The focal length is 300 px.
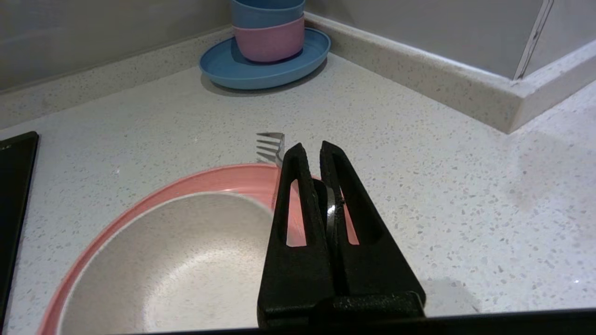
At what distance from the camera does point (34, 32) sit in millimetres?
391

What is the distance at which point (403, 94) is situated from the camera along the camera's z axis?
0.331m

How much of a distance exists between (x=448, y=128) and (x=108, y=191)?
0.320 metres

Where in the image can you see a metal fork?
(271, 144)

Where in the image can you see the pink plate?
(218, 178)

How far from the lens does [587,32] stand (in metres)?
0.268

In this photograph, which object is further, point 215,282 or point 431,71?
point 431,71

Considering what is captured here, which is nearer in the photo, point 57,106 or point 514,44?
point 514,44

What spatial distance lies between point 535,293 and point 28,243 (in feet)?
1.183

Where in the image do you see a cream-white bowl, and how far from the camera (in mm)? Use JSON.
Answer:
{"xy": [176, 260], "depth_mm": 204}

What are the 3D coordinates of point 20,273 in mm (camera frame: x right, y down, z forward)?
(-205, 76, 228)

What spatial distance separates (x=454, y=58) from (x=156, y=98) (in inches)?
14.28

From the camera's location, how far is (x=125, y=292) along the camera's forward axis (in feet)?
0.594

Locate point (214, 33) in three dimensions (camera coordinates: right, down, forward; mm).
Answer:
(-128, -223, 485)

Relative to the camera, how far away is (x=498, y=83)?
261 millimetres

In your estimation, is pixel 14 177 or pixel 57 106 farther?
pixel 57 106

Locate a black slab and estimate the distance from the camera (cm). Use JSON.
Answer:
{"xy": [14, 185], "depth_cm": 30.0}

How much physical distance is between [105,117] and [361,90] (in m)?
0.322

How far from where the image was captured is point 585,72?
27.9 centimetres

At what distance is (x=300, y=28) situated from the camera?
16.35 inches

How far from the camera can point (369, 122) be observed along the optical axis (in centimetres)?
30.4
